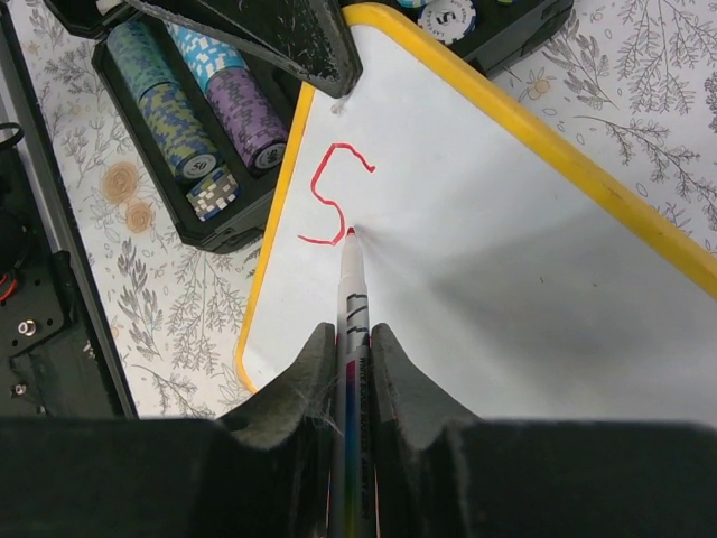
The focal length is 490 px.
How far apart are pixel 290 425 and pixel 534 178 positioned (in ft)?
0.322

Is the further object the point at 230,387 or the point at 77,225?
the point at 77,225

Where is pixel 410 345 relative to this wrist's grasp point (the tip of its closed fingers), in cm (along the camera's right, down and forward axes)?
(2.3, 1.2, 5.5)

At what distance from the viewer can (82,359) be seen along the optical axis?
16.41 inches

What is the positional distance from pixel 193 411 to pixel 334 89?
0.314 m

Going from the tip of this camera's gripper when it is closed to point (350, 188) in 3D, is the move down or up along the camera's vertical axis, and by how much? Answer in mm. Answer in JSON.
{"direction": "up", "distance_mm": 51}

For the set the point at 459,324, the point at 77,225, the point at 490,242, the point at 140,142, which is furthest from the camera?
the point at 77,225

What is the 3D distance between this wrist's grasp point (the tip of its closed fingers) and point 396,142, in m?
0.064

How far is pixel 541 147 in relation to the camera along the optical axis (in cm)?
12.9

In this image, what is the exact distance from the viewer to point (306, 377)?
0.321 feet

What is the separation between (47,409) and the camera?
0.416 m

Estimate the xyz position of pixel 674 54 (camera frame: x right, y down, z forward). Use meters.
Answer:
(0.229, -0.155, 0.349)

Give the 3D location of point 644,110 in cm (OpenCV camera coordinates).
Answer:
(20.6, -11.4, 34.8)

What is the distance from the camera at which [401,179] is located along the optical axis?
0.547 feet

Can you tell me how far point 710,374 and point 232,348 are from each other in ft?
1.081

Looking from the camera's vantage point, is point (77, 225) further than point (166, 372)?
Yes

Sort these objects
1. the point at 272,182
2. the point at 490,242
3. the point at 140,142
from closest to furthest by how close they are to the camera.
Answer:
1. the point at 490,242
2. the point at 272,182
3. the point at 140,142

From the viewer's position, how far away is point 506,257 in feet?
0.496

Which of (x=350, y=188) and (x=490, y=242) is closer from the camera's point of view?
(x=490, y=242)

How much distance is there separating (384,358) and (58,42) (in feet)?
1.788

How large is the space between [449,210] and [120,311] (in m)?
0.356

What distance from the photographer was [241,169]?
0.355 meters

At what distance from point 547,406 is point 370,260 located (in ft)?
0.277

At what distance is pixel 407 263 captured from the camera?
7.19 inches

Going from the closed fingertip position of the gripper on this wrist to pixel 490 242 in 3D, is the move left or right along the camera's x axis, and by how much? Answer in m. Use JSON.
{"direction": "right", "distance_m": 0.043}

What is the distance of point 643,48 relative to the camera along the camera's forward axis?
0.355m

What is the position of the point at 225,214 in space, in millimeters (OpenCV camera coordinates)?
(-96, -39, 350)
